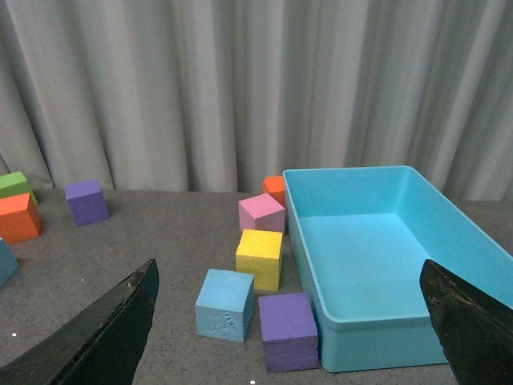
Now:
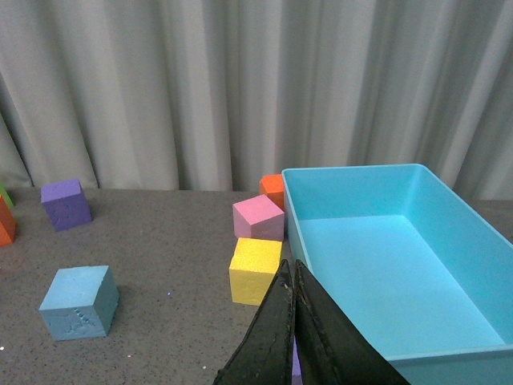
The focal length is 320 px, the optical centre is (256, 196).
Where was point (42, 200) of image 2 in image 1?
[67, 198]
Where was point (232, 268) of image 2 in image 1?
[238, 254]
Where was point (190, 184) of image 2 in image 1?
[198, 186]
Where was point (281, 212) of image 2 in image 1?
[282, 208]
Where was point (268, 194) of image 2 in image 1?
[271, 193]
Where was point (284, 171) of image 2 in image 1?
[285, 172]
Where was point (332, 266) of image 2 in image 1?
[328, 257]
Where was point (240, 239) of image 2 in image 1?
[245, 230]
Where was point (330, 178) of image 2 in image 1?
[327, 178]
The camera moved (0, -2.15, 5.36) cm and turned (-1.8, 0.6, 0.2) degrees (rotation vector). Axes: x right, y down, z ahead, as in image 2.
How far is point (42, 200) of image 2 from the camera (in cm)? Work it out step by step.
In image 1: (67, 198)
Lens distortion: small
Without the rotation = (67, 198) rotated by (1.8, -0.6, -0.2) degrees = (62, 189)
Parallax in x = 62 - 42 = 20 px
Pixels from centre = 62 - 256 = -194 px
Depth = (focal length * move right - pixels from centre * move ahead) / parallax = (320 * 0 - (-194) * 5.36) / 20 = (0 - (-1039.84)) / 20 = 1039.84 / 20 = 52.0 cm
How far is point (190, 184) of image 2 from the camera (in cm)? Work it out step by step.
In image 1: (198, 186)
Lens distortion: small
Without the rotation = (198, 186) rotated by (1.8, -0.6, -0.2) degrees = (194, 176)
Parallax in y = 176 - 184 = -8 px, too small to triangulate
Depth ≈ 68.5 cm
